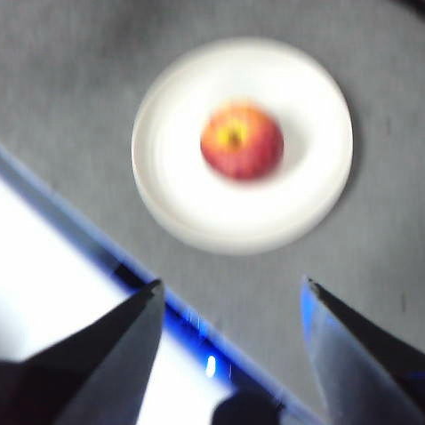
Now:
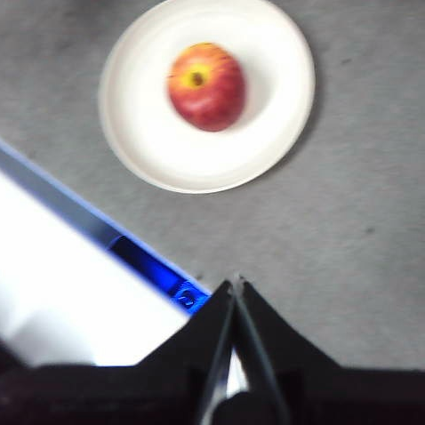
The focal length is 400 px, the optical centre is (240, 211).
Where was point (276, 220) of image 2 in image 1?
[303, 283]
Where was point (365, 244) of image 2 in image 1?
[397, 321]
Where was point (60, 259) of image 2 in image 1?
[75, 298]
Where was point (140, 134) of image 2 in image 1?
[169, 177]
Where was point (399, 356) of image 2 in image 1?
out of view
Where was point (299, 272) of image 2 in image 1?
hidden
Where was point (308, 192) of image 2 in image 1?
[339, 257]
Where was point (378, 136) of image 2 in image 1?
[420, 206]
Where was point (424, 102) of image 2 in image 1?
out of view
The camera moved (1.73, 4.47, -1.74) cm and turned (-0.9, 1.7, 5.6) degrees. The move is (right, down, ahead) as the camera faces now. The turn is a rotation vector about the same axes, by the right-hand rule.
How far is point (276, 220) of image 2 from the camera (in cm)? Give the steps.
In image 1: (303, 283)
Lens distortion: small
Corrected for the turn = (303, 283) rotated by (0.9, -1.7, -5.6) degrees = (297, 270)
Disparity in y = 270 - 220 = 50 px
Pixels from centre = 270 - 211 = 59 px
Depth = (focal length * move down - pixels from centre * move ahead) / disparity = (400 * 4.47 - 59 * (-1.74)) / 50 = (1788 - (-102.66)) / 50 = 1890.66 / 50 = 37.8 cm
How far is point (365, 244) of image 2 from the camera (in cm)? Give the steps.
In image 1: (397, 321)
Lens distortion: small
Corrected for the turn = (397, 321) rotated by (0.9, -1.7, -5.6) degrees = (392, 298)
Disparity in y = 298 - 244 = 54 px
Pixels from centre = 298 - 211 = 87 px
Depth = (focal length * move down - pixels from centre * move ahead) / disparity = (400 * 4.47 - 87 * (-1.74)) / 54 = (1788 - (-151.38)) / 54 = 1939.38 / 54 = 35.9 cm
